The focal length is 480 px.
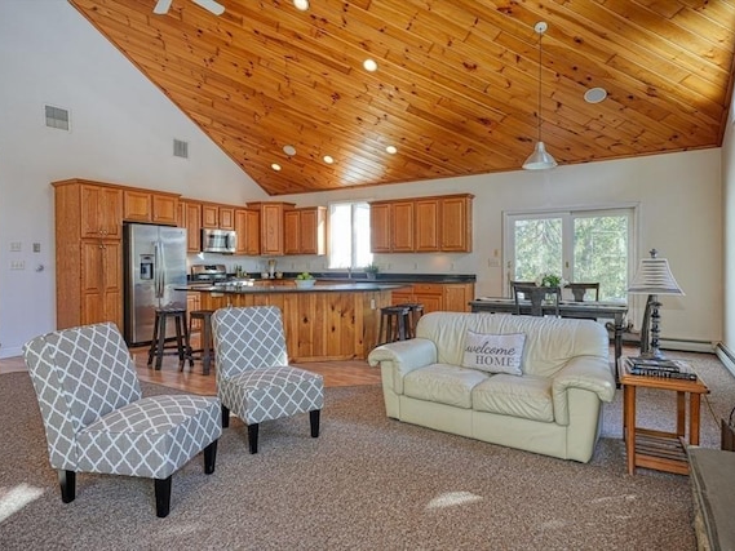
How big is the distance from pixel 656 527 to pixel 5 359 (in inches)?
277

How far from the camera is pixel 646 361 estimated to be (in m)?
2.88

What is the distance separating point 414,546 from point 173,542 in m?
1.04

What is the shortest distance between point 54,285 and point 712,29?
26.2ft

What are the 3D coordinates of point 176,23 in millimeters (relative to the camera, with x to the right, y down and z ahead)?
(-2509, -3303, 6248)

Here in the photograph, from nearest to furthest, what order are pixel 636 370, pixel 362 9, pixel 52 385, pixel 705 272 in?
1. pixel 52 385
2. pixel 636 370
3. pixel 362 9
4. pixel 705 272

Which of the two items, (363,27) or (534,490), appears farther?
(363,27)

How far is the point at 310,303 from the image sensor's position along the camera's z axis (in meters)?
5.73

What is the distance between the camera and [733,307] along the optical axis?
209 inches

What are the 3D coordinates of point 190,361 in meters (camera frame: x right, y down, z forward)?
(-2.03, 0.99, 5.46)

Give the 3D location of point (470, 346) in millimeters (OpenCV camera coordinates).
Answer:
(783, 539, 3670)

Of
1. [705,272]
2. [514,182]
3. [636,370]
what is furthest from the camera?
[514,182]

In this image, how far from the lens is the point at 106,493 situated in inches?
98.8

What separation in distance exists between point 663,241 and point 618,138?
4.99 feet

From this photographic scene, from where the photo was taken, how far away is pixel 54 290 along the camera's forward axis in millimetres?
6534

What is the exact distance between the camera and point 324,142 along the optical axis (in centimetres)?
788

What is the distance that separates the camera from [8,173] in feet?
19.9

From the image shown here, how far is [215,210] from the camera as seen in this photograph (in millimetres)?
8633

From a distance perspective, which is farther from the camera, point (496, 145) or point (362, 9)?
point (496, 145)

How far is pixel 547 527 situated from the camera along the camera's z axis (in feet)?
7.23

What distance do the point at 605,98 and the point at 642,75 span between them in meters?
0.52

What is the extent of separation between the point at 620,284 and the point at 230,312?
18.7 ft

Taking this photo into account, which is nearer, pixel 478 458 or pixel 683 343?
pixel 478 458
